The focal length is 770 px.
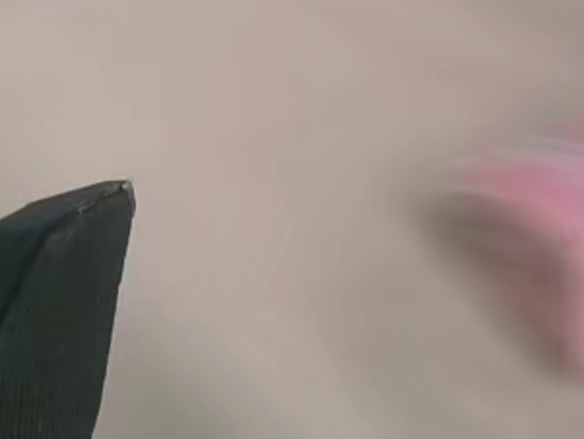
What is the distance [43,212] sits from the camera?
0.084 meters

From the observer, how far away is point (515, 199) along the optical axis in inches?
8.15

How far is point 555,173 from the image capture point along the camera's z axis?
21.4 centimetres

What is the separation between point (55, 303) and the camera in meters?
0.076
